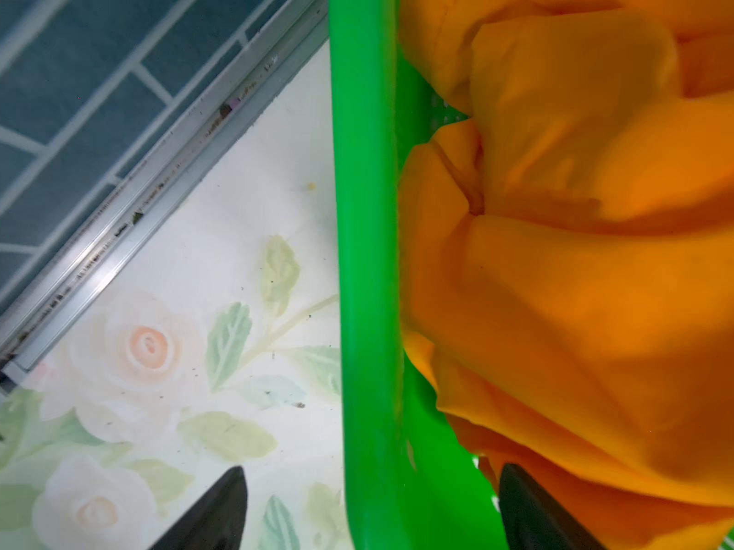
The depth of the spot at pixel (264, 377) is 18.1 cm.
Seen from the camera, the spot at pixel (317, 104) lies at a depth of 19.0 cm.
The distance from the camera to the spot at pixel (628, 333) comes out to 8.8 cm.
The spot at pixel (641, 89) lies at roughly 8.7 cm from the camera.
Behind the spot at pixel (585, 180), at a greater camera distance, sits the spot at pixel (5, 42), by 4.6 cm.
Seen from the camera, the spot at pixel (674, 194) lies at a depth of 9.1 cm.
